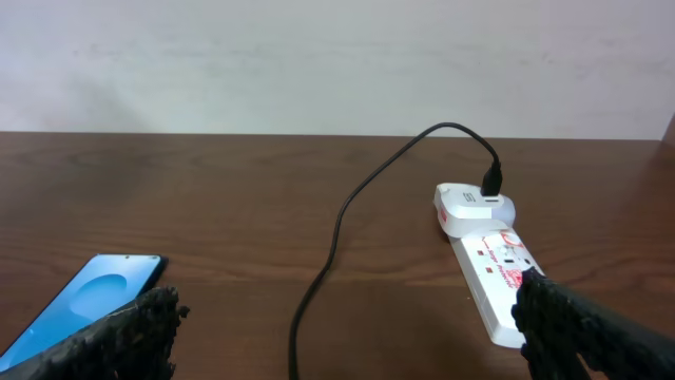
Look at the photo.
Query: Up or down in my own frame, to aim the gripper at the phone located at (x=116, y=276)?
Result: down
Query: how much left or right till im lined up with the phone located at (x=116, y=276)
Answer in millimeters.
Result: left by 203
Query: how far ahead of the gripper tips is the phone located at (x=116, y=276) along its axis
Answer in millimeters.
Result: 179
